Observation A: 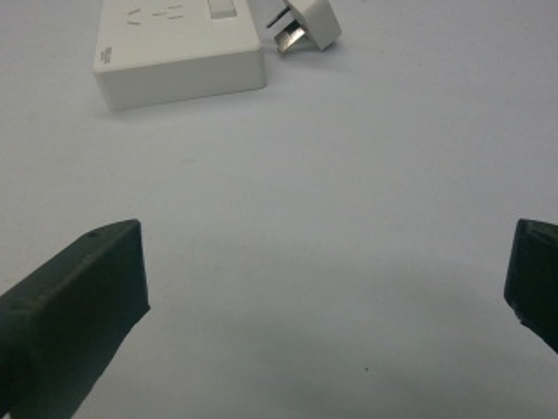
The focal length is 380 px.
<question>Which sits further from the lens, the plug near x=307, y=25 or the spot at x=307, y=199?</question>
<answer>the plug near x=307, y=25</answer>
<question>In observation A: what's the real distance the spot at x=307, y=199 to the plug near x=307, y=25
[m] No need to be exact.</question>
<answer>0.11 m</answer>
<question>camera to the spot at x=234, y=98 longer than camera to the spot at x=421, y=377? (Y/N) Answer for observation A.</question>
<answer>Y</answer>
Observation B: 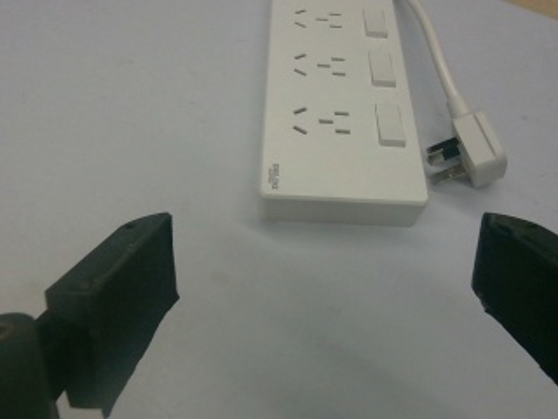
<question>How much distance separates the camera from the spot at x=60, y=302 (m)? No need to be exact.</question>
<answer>0.06 m</answer>
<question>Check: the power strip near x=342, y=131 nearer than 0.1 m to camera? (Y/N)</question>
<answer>N</answer>
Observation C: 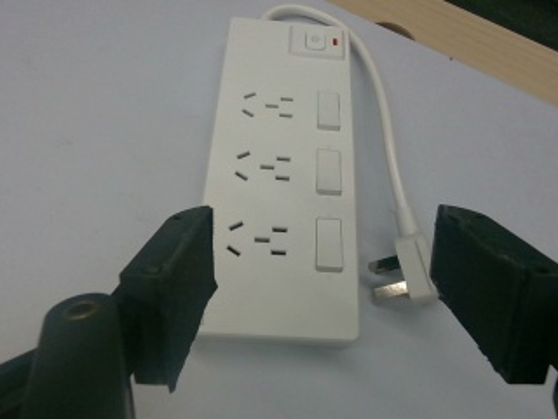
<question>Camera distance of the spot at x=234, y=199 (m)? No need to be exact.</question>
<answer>0.21 m</answer>
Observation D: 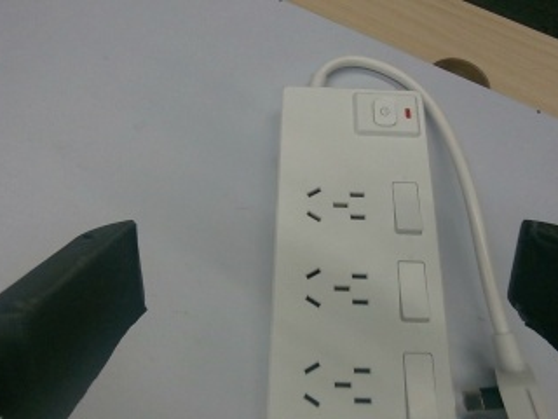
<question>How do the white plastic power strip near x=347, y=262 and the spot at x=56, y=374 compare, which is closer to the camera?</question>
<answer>the spot at x=56, y=374</answer>
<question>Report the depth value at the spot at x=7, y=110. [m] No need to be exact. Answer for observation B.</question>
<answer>0.23 m</answer>
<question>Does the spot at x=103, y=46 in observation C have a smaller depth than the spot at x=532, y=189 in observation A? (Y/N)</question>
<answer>N</answer>
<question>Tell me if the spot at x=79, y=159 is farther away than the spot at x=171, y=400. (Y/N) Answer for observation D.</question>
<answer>Y</answer>
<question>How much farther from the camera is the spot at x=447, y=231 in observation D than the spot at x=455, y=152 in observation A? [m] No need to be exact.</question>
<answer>0.04 m</answer>
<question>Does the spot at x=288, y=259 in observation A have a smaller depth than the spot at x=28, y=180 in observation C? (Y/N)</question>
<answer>Y</answer>
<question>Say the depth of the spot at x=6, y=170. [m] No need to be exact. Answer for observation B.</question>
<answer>0.21 m</answer>
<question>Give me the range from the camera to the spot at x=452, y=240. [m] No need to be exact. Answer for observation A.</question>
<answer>0.15 m</answer>
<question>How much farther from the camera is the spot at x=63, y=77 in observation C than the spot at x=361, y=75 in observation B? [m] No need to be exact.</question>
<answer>0.04 m</answer>
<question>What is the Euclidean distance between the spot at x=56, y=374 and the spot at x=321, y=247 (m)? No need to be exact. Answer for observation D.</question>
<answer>0.14 m</answer>
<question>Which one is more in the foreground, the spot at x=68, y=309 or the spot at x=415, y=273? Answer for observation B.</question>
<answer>the spot at x=68, y=309</answer>
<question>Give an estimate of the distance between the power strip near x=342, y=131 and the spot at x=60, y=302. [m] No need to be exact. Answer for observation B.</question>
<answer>0.17 m</answer>
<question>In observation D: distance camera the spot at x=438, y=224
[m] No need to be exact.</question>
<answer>0.22 m</answer>
